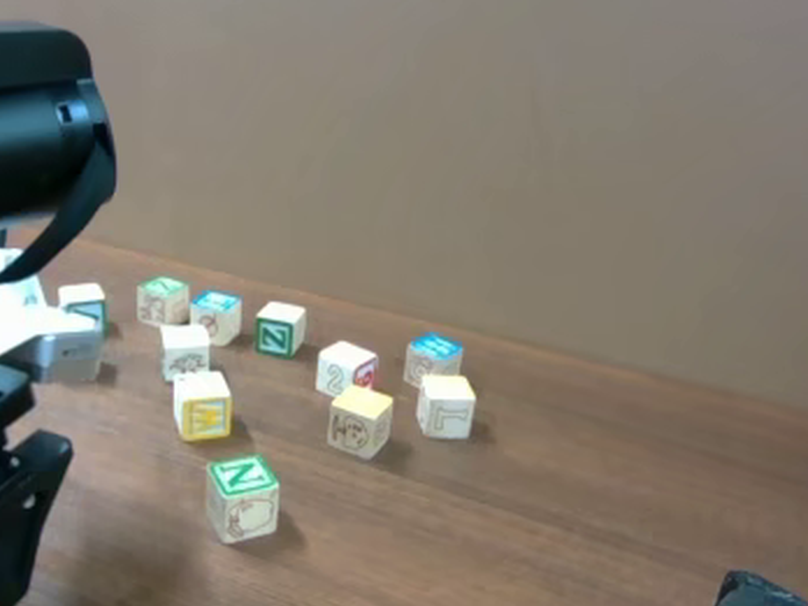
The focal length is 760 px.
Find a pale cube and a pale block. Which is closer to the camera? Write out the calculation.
Pale cube: at (363, 405), depth ≈ 45.9 cm
Pale block: at (240, 479), depth ≈ 37.8 cm
Depths: 37.8 < 45.9
Answer: pale block
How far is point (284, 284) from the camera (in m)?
0.705
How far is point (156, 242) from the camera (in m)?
0.744
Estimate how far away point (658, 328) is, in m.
0.588
